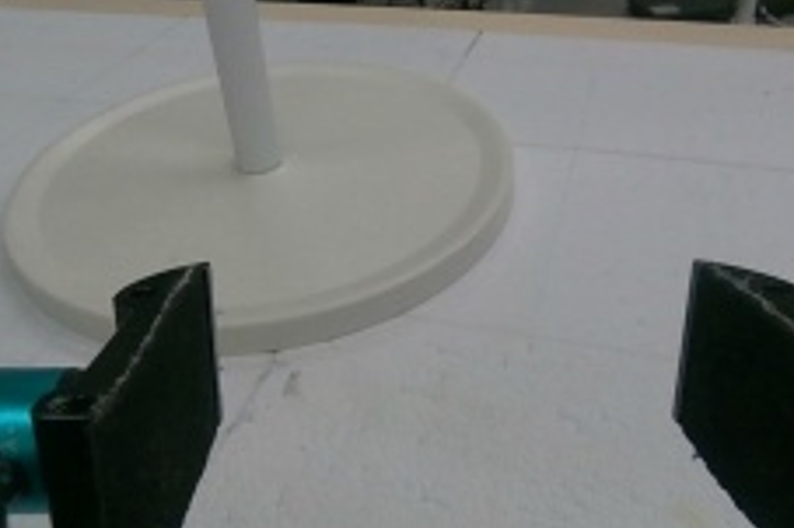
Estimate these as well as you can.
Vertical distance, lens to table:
16.6 cm
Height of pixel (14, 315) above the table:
0.0 cm
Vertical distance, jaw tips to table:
9.0 cm
